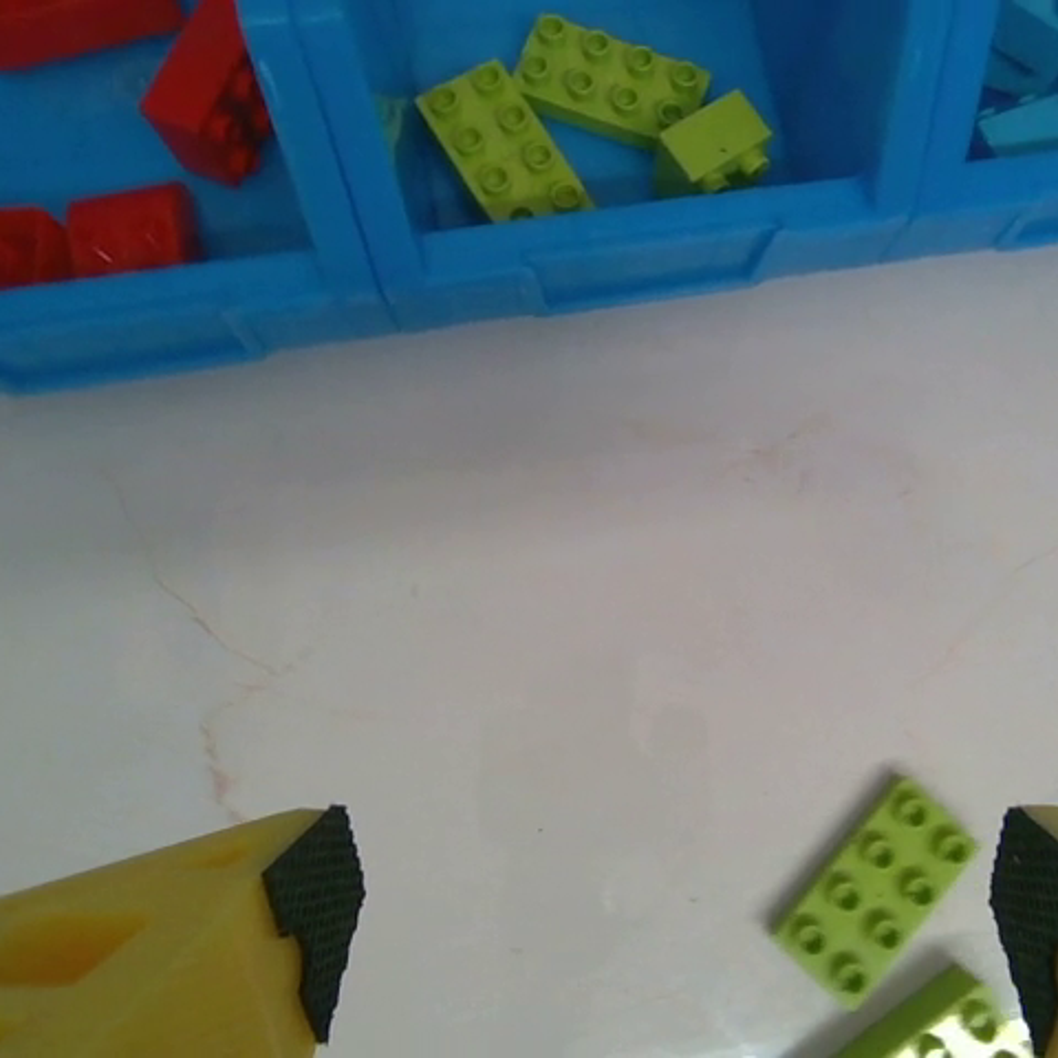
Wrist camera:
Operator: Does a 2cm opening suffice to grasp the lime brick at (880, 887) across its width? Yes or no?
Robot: no
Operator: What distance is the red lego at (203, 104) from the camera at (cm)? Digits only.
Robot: 25.7
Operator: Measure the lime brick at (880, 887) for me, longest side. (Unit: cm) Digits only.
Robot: 6.3
